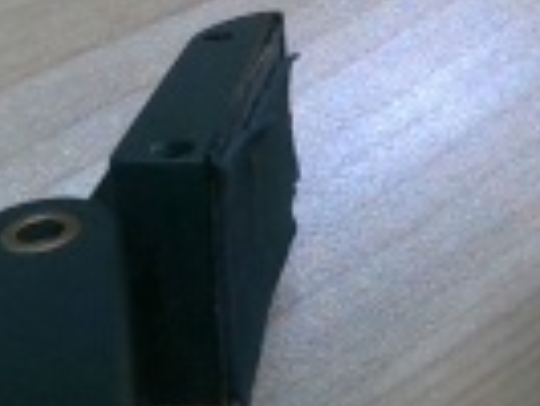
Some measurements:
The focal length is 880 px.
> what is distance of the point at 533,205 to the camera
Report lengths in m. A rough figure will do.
0.12 m.
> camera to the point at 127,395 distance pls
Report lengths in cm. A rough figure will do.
6 cm.
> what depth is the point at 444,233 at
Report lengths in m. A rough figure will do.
0.12 m.
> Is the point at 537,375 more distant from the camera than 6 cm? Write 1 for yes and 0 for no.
1
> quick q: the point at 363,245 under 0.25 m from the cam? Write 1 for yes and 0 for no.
1
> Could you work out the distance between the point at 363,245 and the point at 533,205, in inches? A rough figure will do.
1 in.
